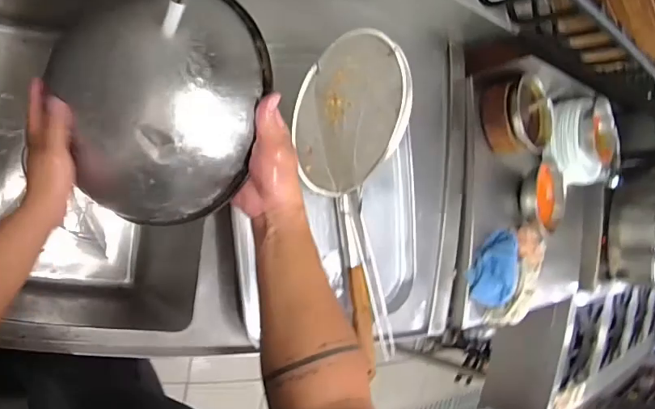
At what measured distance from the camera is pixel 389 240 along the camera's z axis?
879mm

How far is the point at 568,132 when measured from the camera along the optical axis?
43.23 inches

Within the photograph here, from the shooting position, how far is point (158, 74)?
1.466 feet

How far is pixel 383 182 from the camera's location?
87.3 cm

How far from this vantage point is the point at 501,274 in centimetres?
95.8

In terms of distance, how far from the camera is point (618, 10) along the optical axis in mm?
204

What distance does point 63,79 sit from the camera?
1.565ft
